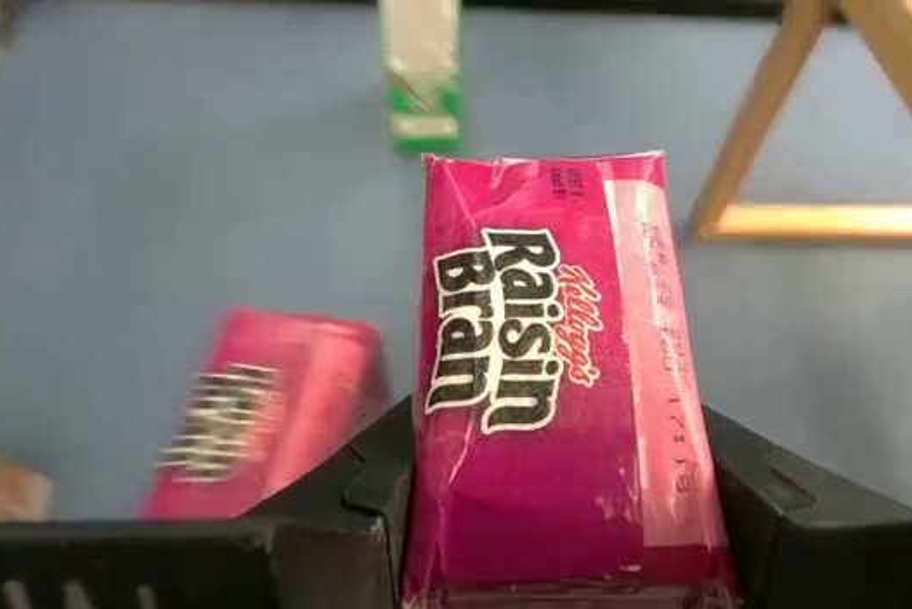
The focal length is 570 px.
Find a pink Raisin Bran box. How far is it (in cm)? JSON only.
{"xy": [567, 528], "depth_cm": 6.6}
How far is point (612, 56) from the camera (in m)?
0.435
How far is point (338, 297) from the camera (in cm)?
30.1
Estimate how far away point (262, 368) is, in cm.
14.1
